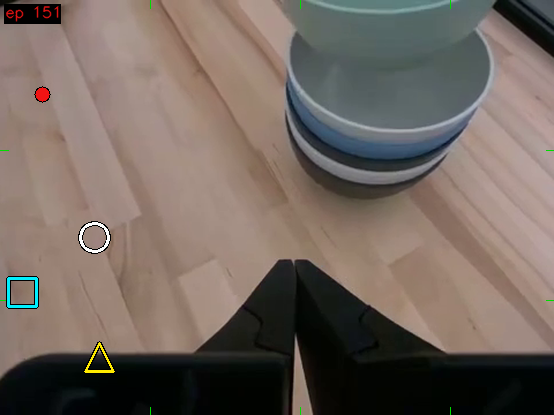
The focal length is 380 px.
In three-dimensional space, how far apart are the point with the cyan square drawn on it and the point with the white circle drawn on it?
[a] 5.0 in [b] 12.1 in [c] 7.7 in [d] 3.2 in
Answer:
d
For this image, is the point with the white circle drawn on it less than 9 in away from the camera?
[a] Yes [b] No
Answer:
b
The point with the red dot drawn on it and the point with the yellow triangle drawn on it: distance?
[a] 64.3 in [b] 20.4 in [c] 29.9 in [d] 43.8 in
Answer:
b
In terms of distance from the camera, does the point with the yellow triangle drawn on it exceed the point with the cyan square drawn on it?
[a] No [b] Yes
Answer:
a
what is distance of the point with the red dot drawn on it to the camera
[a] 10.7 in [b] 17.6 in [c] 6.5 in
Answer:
b
